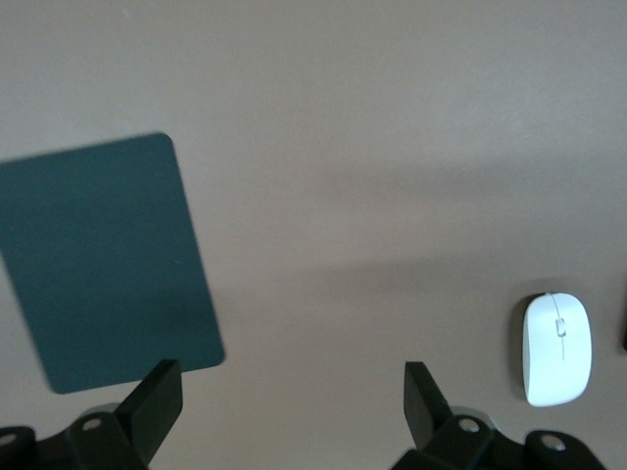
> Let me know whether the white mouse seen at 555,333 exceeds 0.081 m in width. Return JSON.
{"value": false}
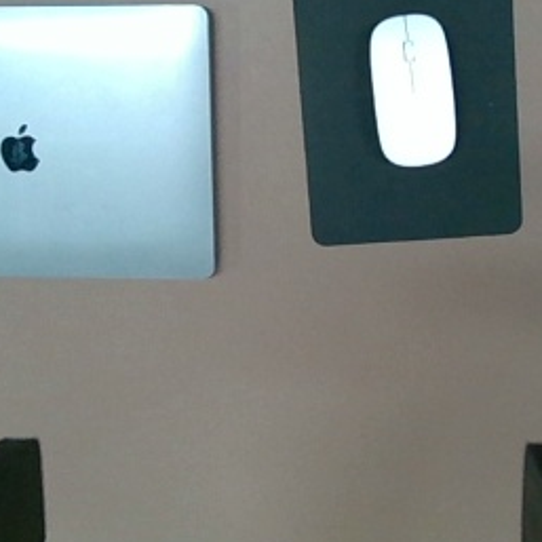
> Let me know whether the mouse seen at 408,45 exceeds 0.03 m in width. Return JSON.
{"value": true}
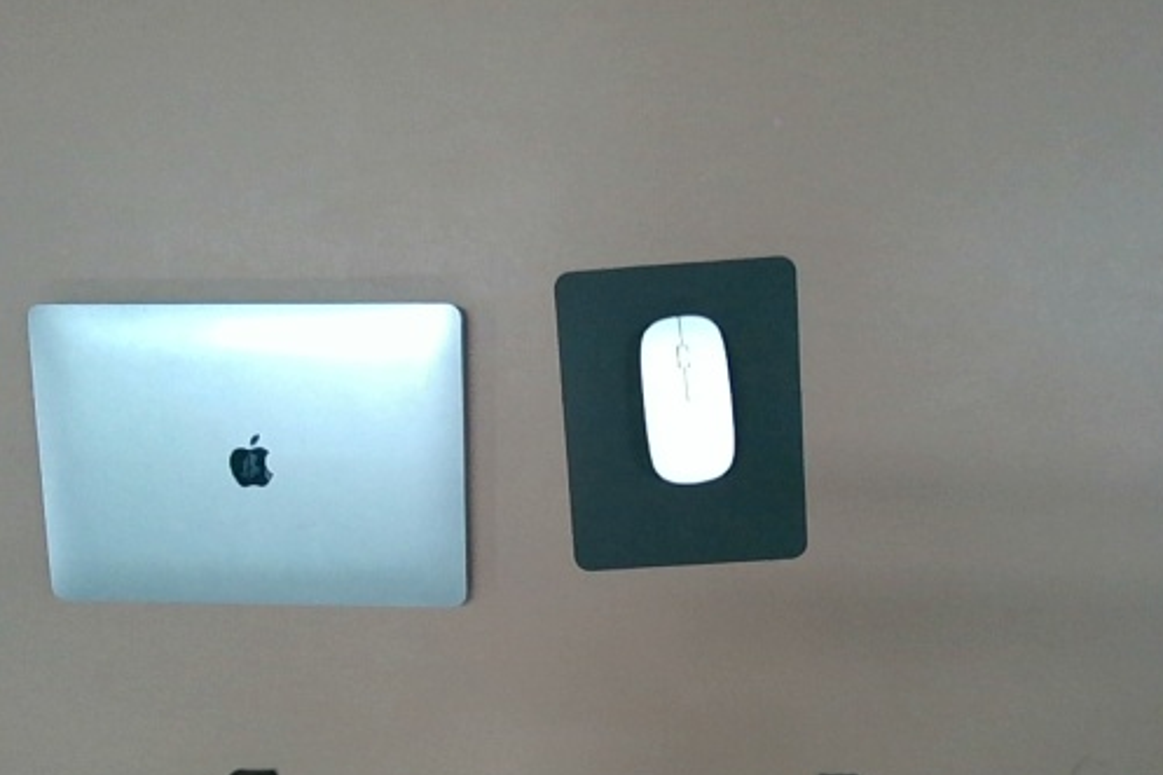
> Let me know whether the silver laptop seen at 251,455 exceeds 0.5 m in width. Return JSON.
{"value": false}
